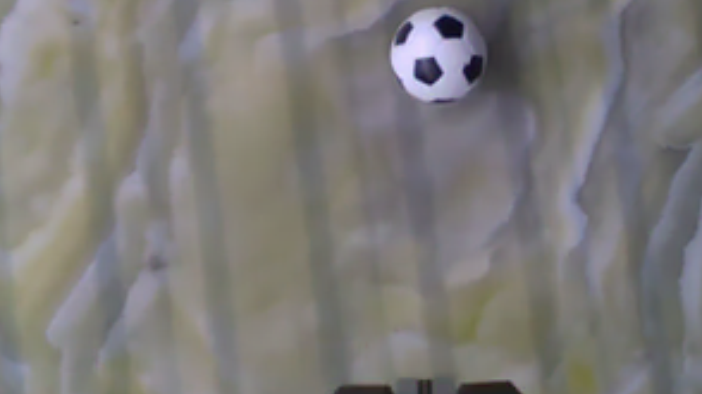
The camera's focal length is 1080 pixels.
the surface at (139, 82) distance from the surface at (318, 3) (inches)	2.9
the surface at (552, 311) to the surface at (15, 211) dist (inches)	8.1
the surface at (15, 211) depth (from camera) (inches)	16.7
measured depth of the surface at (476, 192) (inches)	16.2
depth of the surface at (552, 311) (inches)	16.1
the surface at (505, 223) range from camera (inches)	16.1
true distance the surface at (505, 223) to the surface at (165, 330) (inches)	5.3
